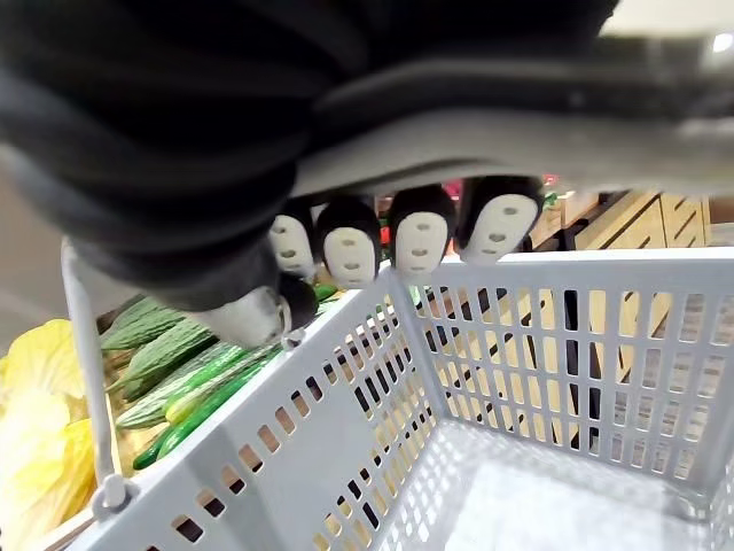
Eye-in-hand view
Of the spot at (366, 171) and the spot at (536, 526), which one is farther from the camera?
The spot at (536, 526).
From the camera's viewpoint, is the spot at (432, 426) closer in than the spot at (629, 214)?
Yes.
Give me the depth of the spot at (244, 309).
3.3 in.
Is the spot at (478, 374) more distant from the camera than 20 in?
No.
